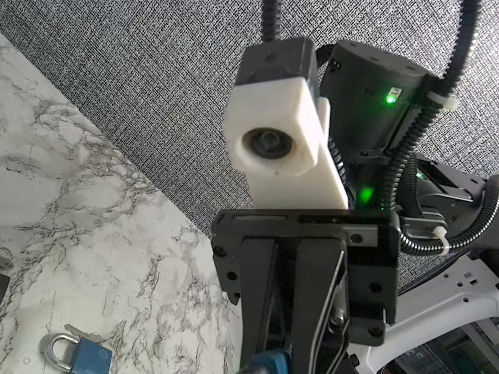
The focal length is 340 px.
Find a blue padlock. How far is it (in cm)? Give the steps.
Position in the image: (88, 368)
Edge pixels: (46, 342), (109, 373)
Size in the image = √((109 − 46)² + (373 − 342)²) = 70 px
True size ≈ 6.5 cm
Distance from the camera = focal length × true size ÷ size in the image = 340 × 6.5 ÷ 70 = 31.6 cm
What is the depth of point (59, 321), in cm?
33.8
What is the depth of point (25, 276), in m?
0.339
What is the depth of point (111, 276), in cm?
42.5
